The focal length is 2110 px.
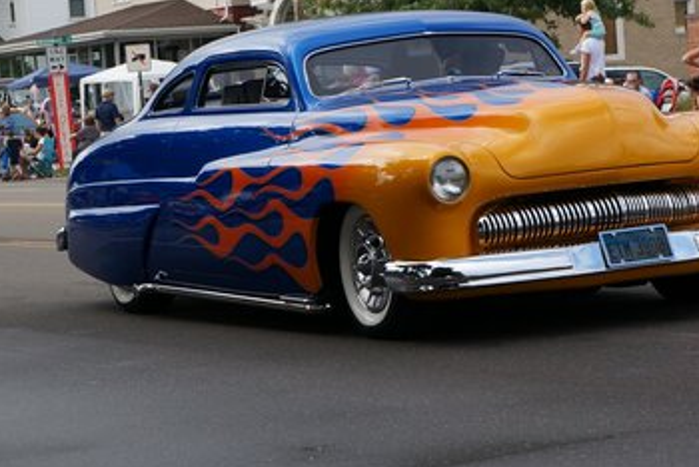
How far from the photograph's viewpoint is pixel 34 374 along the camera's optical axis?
1054cm

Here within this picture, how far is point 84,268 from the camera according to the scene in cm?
1325

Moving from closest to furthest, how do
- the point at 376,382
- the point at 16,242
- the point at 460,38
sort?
1. the point at 376,382
2. the point at 460,38
3. the point at 16,242

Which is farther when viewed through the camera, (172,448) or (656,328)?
(656,328)

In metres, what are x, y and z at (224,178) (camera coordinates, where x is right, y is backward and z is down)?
(-0.66, -11.25, -0.29)

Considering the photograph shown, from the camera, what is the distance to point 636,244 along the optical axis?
9967mm

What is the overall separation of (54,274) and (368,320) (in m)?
6.48

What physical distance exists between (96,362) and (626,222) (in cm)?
282

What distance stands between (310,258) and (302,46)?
1.53 m

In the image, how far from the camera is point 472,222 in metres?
9.78

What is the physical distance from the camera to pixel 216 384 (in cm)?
966

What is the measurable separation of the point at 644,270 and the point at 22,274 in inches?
309

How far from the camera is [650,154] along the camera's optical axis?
10.1 meters

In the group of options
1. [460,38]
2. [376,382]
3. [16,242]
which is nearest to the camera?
[376,382]

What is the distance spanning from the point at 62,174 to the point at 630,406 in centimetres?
3987

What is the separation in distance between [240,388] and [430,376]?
34.2 inches

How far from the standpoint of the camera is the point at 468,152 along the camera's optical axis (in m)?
9.75

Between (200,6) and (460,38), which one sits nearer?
(460,38)

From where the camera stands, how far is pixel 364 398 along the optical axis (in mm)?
8794

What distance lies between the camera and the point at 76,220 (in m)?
13.3

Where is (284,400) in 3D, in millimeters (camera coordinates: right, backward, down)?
(-275, -8957, 707)

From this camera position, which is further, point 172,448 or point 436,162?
point 436,162

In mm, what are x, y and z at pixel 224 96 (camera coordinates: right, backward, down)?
(-709, -12026, -777)
